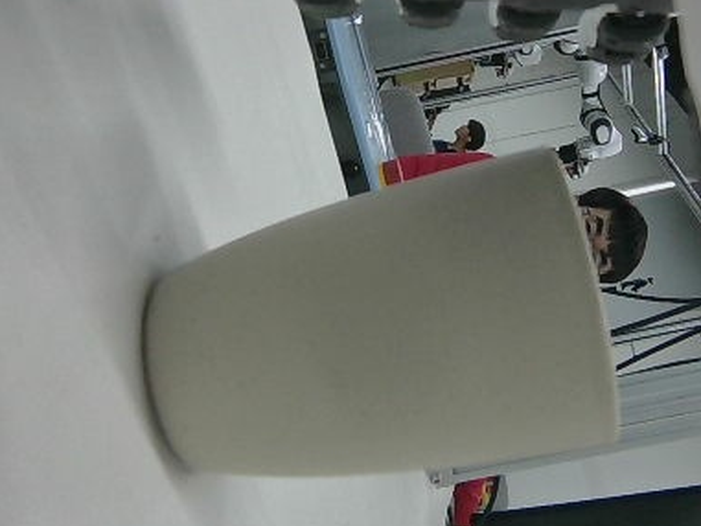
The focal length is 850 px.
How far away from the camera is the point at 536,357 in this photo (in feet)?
0.53

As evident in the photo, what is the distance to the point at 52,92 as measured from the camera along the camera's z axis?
0.542ft

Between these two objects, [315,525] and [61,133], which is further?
[315,525]

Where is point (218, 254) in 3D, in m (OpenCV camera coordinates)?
(-0.029, -0.002, 0.191)

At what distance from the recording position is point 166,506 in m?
0.18

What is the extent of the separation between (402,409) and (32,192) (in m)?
0.08

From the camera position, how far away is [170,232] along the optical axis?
21.5 centimetres

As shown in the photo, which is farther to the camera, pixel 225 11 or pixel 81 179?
pixel 225 11

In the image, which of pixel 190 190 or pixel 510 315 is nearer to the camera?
pixel 510 315

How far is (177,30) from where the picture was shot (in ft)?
0.82

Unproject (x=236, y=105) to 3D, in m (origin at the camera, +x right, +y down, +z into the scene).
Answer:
(-0.040, -0.055, 0.301)

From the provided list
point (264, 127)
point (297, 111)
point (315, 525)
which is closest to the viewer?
point (315, 525)

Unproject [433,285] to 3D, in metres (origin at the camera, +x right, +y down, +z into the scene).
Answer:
(0.016, 0.004, 0.166)

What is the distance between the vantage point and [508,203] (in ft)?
0.55

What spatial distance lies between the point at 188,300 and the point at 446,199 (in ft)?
0.19

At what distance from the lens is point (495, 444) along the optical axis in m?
0.17

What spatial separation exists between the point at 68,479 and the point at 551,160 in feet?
0.35

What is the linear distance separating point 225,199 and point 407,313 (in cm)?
11.6

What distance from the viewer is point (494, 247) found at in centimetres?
16.5

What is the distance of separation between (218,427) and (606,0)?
0.397 ft

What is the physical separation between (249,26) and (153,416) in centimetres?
20.3

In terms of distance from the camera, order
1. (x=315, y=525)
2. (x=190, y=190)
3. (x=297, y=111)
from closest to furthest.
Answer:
(x=190, y=190), (x=315, y=525), (x=297, y=111)

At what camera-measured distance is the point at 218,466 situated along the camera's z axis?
0.19 metres
